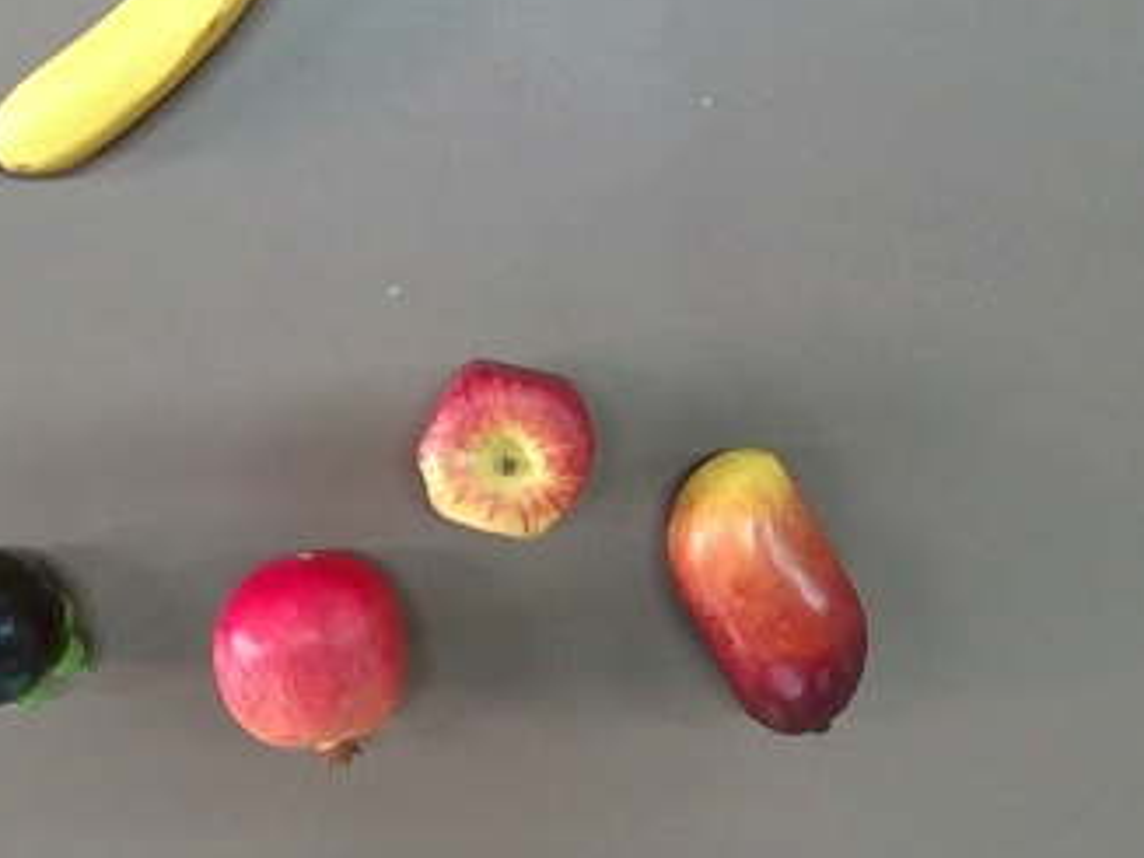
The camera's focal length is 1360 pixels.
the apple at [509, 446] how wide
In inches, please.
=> ~2.5 in
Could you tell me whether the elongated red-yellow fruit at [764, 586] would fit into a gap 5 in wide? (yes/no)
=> yes
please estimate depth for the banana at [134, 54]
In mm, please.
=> ~491 mm
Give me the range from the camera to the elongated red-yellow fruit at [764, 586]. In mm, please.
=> ~523 mm
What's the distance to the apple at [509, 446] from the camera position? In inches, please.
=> ~19.8 in
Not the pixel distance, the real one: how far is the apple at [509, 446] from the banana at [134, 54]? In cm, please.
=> ~19.7 cm
